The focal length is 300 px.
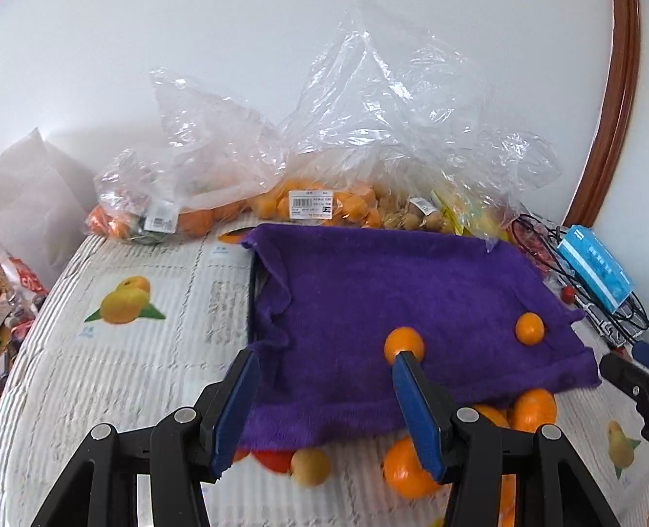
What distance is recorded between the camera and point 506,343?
0.260 m

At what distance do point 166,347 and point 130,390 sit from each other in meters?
0.049

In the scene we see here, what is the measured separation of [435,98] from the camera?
314 mm

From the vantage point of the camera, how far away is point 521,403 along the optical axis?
18.0 centimetres

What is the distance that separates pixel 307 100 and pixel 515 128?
0.426 metres

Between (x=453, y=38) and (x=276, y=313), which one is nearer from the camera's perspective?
(x=276, y=313)

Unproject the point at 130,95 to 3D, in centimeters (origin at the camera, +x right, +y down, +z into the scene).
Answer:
(-30.0, -26.6, 34.0)

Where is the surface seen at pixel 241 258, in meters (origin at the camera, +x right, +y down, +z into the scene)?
(-0.089, -0.006, 0.315)

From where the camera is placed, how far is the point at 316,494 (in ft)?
0.478

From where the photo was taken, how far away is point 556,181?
51.5 cm

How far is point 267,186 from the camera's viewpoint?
25.2cm

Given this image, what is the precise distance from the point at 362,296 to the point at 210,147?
20.5 centimetres

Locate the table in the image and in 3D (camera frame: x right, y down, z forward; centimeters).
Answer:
(102,381), at (-17.7, 9.0, 17.6)

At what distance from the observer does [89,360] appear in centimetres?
18.7

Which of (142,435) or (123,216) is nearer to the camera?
(142,435)

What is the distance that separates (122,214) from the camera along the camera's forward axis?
27.5 centimetres

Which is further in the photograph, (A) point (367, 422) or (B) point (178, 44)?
(B) point (178, 44)

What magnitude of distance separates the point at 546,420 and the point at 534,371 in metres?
0.045
